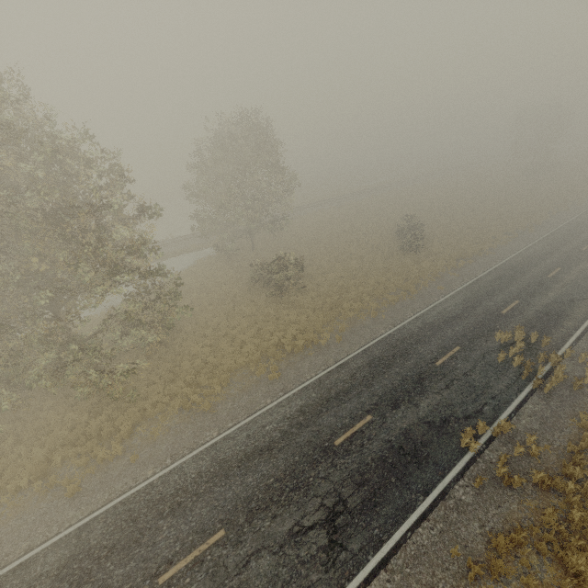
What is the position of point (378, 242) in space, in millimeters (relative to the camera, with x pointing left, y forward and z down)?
(-9494, 32844, -5799)

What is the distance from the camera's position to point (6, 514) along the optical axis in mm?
11523

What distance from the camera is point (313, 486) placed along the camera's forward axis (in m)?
11.3

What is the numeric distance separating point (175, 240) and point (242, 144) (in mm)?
18275

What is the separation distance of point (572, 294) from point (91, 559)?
98.1 ft

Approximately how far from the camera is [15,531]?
11.1 m

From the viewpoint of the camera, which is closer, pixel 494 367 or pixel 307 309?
pixel 494 367

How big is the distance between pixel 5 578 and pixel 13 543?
1266 mm

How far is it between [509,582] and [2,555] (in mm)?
16941

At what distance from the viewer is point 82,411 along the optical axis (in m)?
15.7

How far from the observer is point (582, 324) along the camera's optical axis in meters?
18.0

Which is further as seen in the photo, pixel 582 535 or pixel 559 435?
pixel 559 435

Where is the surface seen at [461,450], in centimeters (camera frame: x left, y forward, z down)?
(-687, 1204, 641)

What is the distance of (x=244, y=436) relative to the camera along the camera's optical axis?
13461 millimetres

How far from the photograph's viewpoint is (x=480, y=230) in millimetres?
32812

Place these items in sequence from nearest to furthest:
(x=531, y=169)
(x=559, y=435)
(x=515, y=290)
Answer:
(x=559, y=435)
(x=515, y=290)
(x=531, y=169)

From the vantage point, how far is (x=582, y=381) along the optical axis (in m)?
14.6

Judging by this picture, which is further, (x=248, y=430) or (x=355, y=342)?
(x=355, y=342)

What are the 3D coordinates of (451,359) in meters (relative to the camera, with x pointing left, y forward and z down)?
(-8.73, 16.30, 3.64)

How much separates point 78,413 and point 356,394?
47.8ft

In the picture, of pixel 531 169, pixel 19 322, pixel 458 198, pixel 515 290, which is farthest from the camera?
pixel 531 169

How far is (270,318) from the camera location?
2158 centimetres
